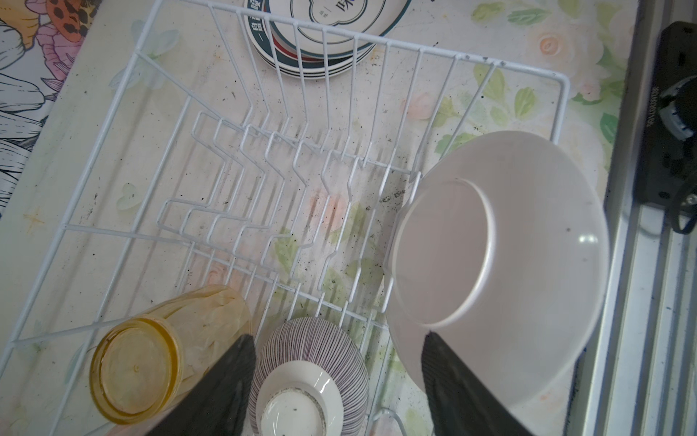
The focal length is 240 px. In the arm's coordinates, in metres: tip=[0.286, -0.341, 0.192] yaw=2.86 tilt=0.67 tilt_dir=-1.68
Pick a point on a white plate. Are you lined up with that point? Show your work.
White plate: at (499, 256)
Spot straight below the gripper: (359, 292)
Offset right in the picture: about 0.082 m
Offset up in the picture: about 0.033 m
Picture right, in the arm's axes = (cos(yaw), sin(yaw)) = (cos(2.86), sin(2.86)) = (-0.961, 0.278)
Picture up, in the arm's axes = (-sin(yaw), cos(yaw)) = (-0.278, -0.961)
Move = offset right * picture right + offset up * picture up = 0.082 * (-0.961, 0.278) + 0.033 * (-0.278, -0.961) = (-0.088, -0.009) m
New position = tip + move = (0.286, -0.341) + (-0.088, -0.009) = (0.198, -0.350) m
Length of the move = sqrt((-0.088)^2 + (-0.009)^2) = 0.088 m
Lined up (within 0.02 m)? 0.088 >= 0.02, so no
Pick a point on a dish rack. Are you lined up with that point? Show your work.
Dish rack: at (262, 170)
Spot straight below the gripper: (359, 292)
Offset right in the picture: about -0.114 m
Offset up in the picture: about 0.134 m
Picture right, in the arm's axes = (cos(yaw), sin(yaw)) = (cos(2.86), sin(2.86)) = (-0.961, 0.278)
Picture up, in the arm's axes = (-sin(yaw), cos(yaw)) = (-0.278, -0.961)
Move = offset right * picture right + offset up * picture up = -0.114 * (-0.961, 0.278) + 0.134 * (-0.278, -0.961) = (0.072, -0.160) m
New position = tip + move = (0.286, -0.341) + (0.072, -0.160) = (0.358, -0.501) m
Length of the move = sqrt(0.072^2 + (-0.160)^2) = 0.175 m
Lined up (within 0.02 m)? 0.175 >= 0.02, so no
